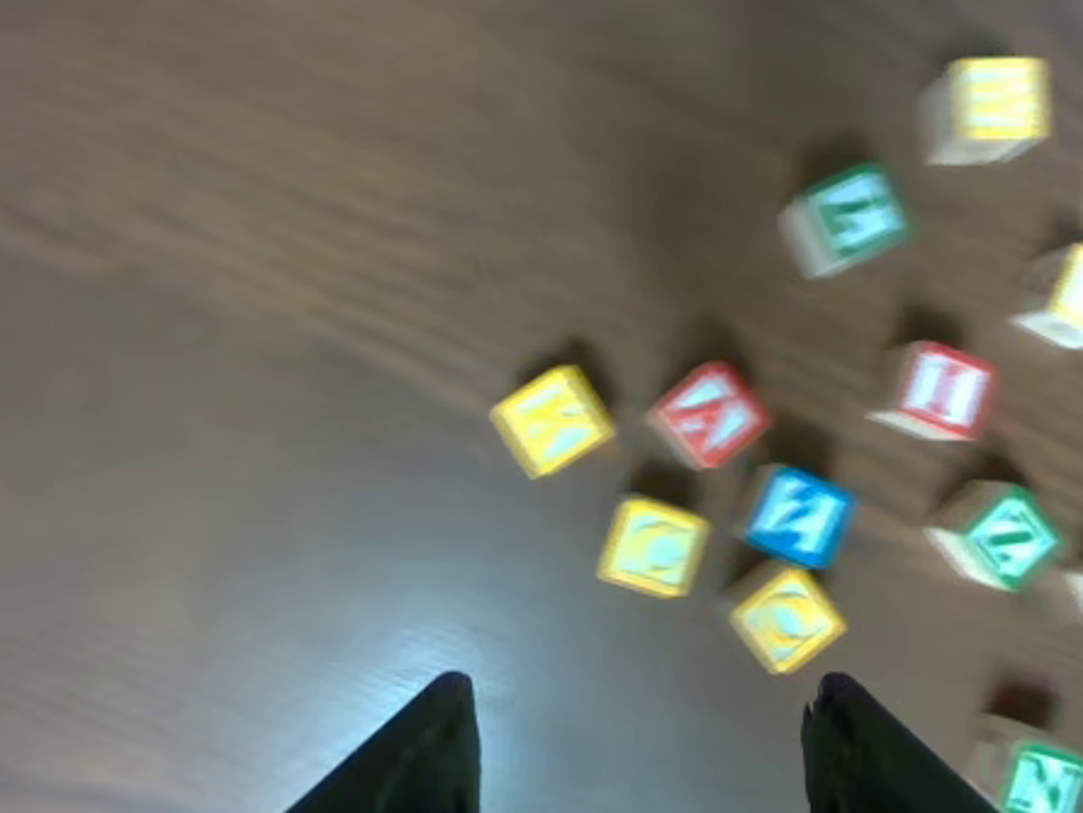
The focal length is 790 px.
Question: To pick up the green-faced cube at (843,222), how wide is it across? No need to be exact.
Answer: 0.03 m.

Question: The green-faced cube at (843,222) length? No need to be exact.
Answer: 0.04 m.

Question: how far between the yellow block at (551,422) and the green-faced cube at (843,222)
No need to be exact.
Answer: 0.13 m.

